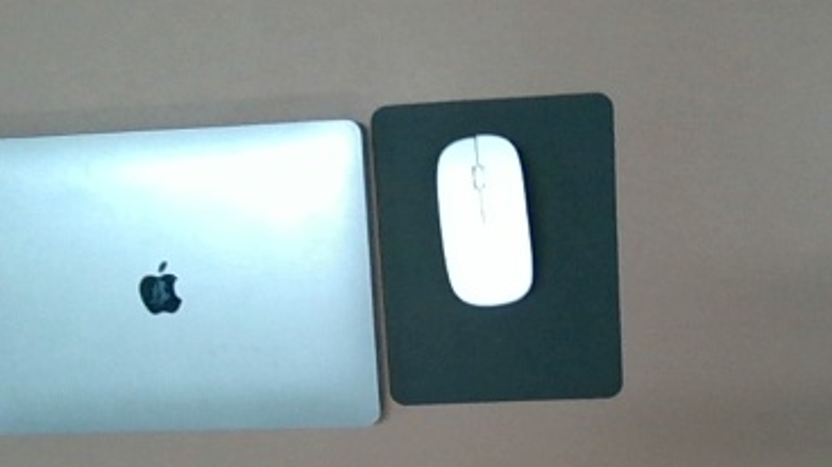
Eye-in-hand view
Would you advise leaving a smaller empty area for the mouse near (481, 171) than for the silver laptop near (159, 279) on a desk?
yes
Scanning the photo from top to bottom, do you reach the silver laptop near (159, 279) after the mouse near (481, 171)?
yes
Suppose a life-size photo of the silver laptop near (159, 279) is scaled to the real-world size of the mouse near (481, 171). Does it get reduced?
yes
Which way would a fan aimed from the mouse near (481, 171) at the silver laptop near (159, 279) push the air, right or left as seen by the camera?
left
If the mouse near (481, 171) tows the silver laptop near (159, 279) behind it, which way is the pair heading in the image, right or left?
right
